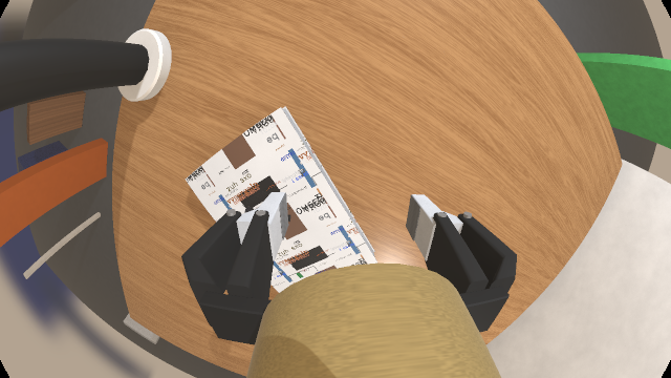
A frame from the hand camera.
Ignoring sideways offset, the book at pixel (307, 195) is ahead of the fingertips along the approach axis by 9 cm.
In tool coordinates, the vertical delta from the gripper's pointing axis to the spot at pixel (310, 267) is 12 cm down.
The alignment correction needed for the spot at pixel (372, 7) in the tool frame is 3 cm to the right and 16 cm up.
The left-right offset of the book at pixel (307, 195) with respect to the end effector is 4 cm to the left.
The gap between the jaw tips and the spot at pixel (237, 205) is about 15 cm.
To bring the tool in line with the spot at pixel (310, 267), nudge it left.
